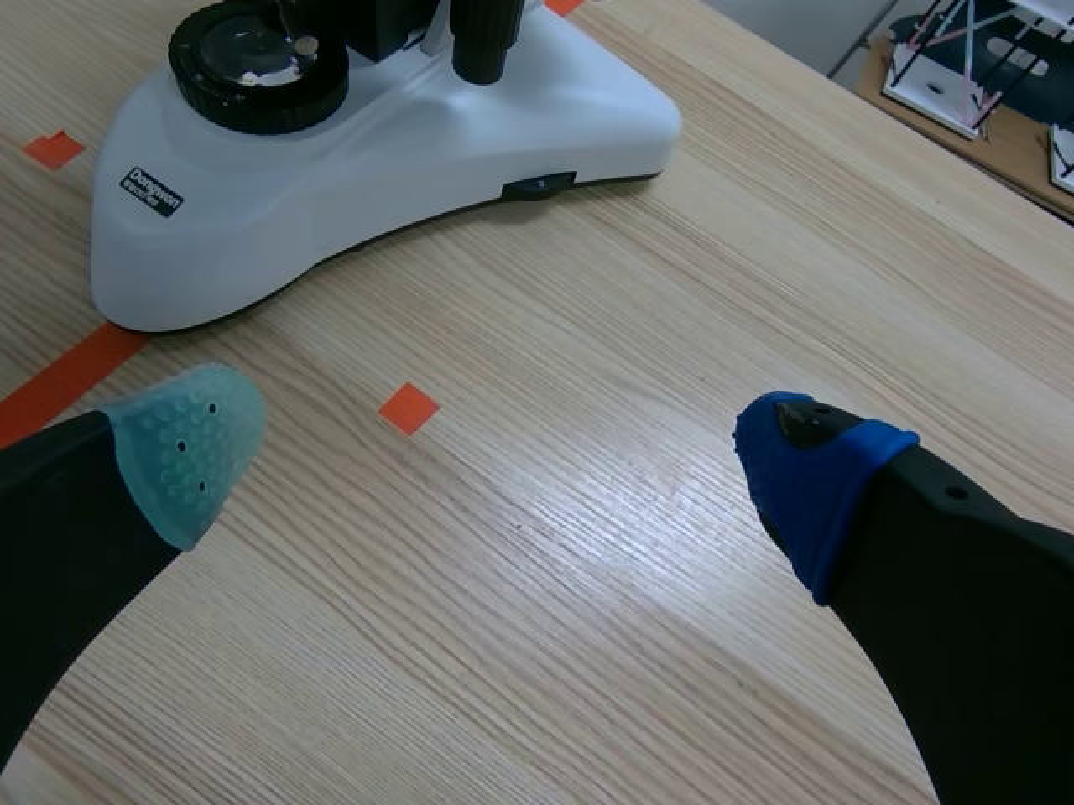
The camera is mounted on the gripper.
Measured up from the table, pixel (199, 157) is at 66mm.
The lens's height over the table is 272mm.
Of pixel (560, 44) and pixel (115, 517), pixel (115, 517) is higher.
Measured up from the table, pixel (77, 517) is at 182mm.
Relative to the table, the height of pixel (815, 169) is 0mm.
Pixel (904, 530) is 203mm above the table.
